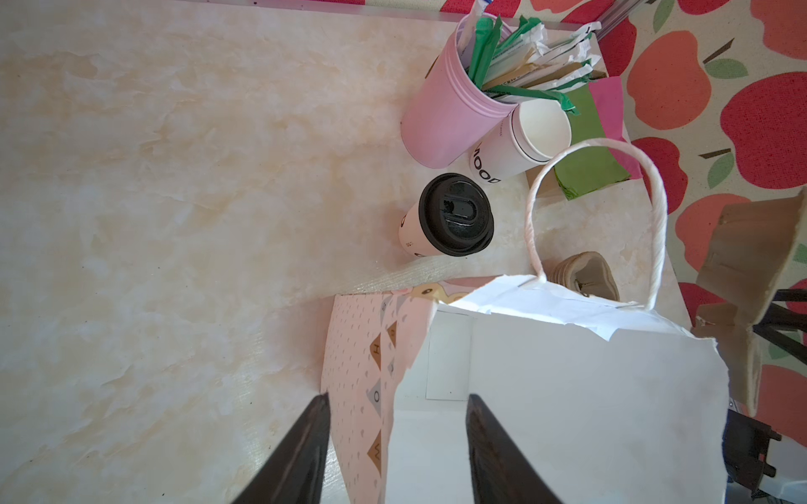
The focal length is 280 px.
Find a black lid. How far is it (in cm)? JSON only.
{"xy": [455, 205], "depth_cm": 30.1}
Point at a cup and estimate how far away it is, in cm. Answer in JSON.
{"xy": [531, 135], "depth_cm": 35.6}
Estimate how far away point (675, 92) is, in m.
0.614
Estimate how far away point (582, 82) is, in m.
0.260
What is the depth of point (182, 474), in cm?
28.2
